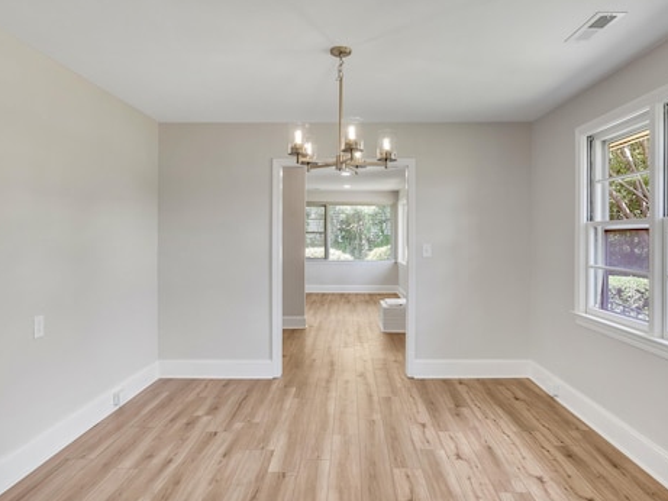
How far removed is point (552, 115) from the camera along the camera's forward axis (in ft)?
11.5

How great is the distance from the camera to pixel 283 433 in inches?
114

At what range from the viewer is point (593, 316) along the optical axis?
2975 millimetres

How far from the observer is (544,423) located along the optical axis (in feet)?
9.73

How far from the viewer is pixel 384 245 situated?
10048mm

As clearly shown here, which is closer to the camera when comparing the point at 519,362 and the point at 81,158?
the point at 81,158

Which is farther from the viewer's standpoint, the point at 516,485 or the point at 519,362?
the point at 519,362

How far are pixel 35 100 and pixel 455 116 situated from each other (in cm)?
308

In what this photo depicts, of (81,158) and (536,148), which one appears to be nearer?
(81,158)

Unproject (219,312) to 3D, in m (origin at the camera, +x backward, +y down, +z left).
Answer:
(-4.04, 0.58, 1.07)

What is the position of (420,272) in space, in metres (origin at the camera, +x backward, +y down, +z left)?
(-3.96, 0.21, -0.83)

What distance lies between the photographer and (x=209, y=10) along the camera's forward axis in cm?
202

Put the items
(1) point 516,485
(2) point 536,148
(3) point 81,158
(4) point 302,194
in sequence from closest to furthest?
(1) point 516,485
(3) point 81,158
(2) point 536,148
(4) point 302,194

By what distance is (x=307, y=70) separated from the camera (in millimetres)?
2701

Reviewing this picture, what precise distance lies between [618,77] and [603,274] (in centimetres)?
135

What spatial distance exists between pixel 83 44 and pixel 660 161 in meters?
3.30

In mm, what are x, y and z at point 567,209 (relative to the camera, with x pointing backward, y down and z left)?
(-3288, -332, -1875)

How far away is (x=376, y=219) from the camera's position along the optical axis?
396 inches

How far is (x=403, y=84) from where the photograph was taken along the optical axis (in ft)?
9.59

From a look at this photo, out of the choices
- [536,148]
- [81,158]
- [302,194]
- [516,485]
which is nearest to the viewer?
[516,485]

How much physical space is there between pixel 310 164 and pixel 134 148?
1.98 meters

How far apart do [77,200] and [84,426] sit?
154cm

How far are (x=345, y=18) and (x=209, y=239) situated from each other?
254cm
